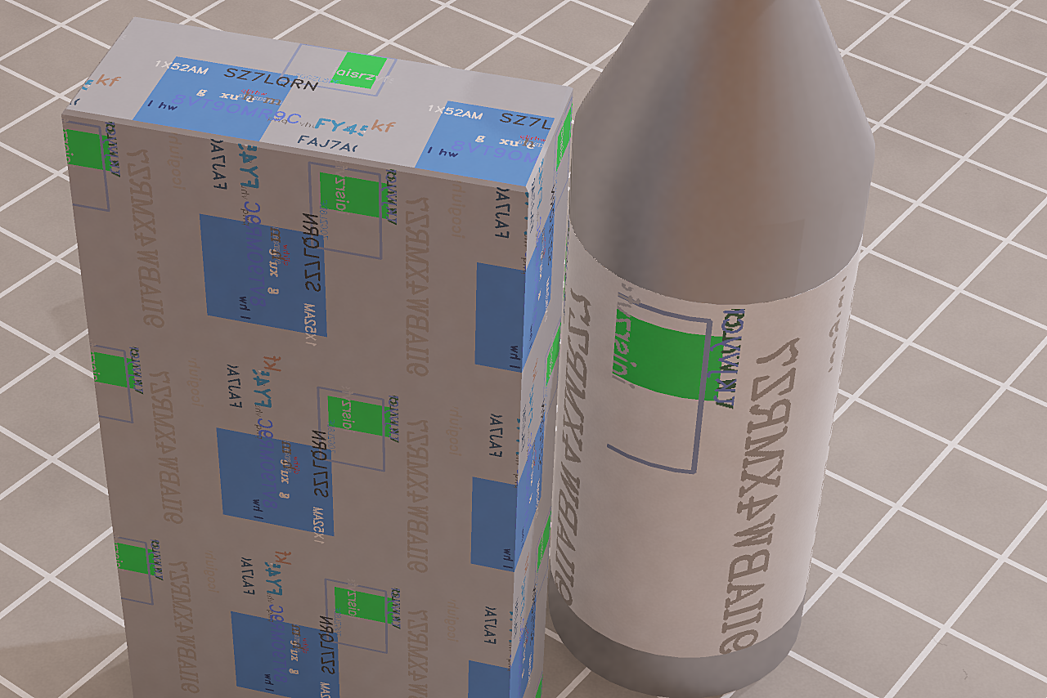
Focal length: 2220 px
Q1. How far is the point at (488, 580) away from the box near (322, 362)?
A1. 63 millimeters

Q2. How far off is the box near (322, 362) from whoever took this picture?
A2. 445 millimeters

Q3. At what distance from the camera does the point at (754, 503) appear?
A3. 509 millimeters

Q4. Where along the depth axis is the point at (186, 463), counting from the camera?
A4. 473 millimeters

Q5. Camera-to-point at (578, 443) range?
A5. 515 millimeters

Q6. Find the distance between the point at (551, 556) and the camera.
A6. 557 millimeters

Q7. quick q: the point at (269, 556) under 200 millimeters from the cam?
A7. No

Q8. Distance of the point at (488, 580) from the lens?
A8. 473 millimeters

